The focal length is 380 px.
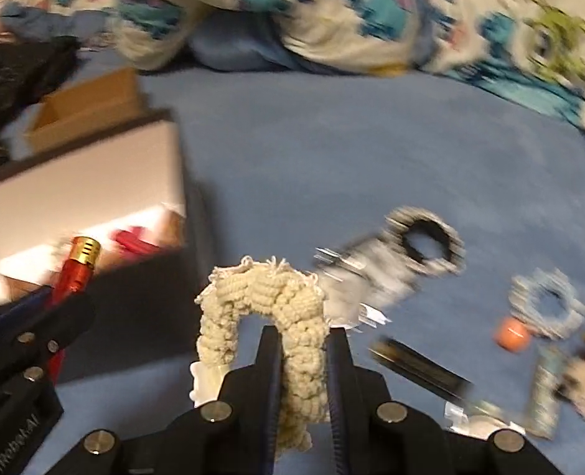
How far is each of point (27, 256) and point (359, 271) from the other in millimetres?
402

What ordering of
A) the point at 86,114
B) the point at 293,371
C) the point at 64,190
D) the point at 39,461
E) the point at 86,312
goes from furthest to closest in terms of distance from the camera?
1. the point at 86,114
2. the point at 64,190
3. the point at 39,461
4. the point at 86,312
5. the point at 293,371

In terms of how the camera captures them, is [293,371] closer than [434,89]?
Yes

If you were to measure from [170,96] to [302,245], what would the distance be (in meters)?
0.484

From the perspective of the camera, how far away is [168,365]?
0.294 m

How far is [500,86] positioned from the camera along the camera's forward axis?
1.790ft

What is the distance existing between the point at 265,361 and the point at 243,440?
0.099ft

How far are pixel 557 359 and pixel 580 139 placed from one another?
15.22 inches

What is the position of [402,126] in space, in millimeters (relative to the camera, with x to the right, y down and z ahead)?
(151, -154, 499)

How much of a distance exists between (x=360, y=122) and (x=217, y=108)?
0.244m

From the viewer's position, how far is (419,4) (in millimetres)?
546

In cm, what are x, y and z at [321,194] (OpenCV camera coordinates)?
(3.2, -4.7, 41.8)

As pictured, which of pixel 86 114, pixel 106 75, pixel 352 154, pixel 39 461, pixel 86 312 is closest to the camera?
pixel 86 312

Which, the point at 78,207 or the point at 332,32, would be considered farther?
the point at 332,32

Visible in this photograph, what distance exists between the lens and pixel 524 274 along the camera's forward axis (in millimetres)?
307

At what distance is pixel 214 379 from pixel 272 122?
470 mm

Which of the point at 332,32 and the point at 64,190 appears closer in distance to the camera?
the point at 64,190

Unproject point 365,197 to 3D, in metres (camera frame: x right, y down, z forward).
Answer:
(0.078, -0.043, 0.405)

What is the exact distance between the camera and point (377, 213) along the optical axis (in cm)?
38.6

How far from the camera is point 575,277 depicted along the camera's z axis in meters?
0.291

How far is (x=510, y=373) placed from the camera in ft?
0.809

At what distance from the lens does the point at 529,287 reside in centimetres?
27.9

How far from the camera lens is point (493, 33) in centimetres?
54.3
